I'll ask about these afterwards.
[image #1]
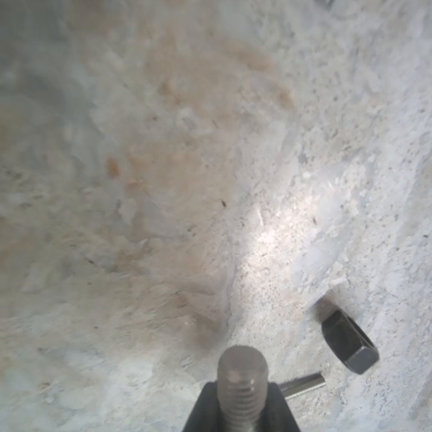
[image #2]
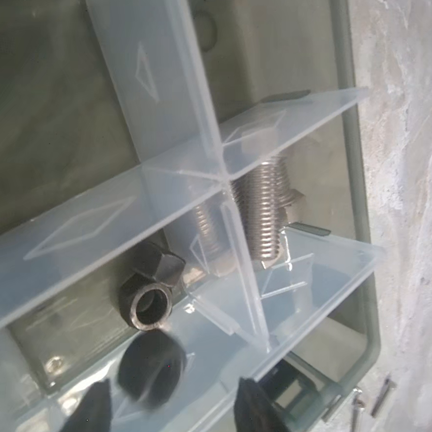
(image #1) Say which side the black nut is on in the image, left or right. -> Right
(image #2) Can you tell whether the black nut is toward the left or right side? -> Left
